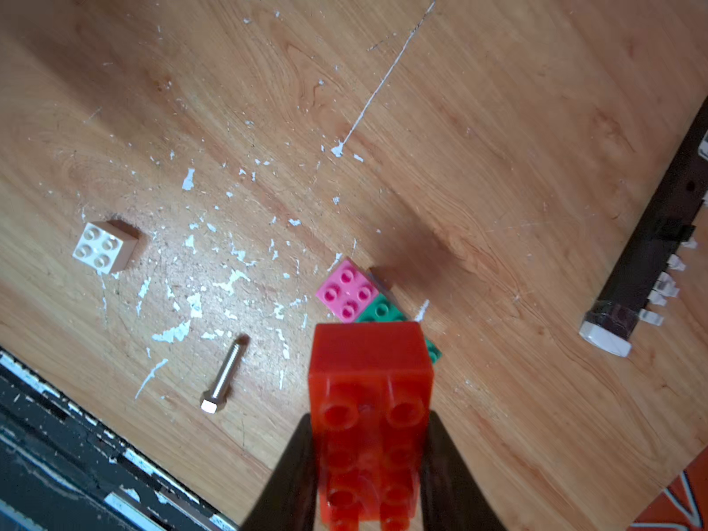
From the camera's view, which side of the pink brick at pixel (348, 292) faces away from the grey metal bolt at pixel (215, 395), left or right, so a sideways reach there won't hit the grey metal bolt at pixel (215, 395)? right
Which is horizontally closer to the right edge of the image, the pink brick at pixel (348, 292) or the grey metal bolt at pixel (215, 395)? the pink brick
